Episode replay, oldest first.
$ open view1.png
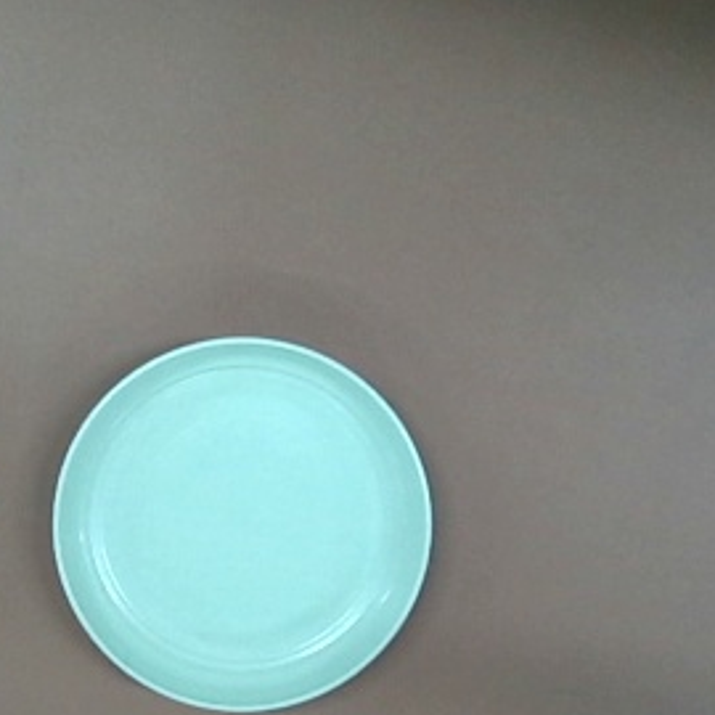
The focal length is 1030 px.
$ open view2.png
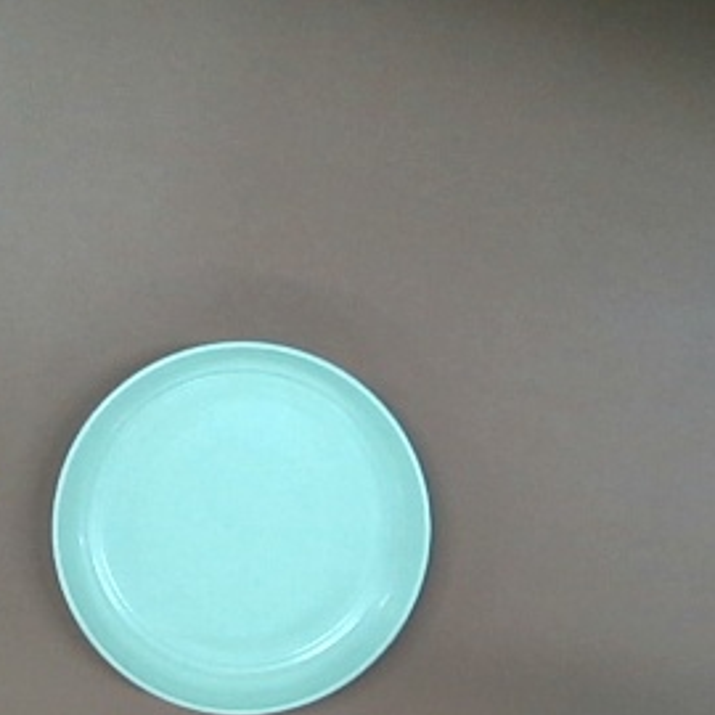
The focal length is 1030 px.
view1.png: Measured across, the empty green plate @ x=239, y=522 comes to 8.0 inches.
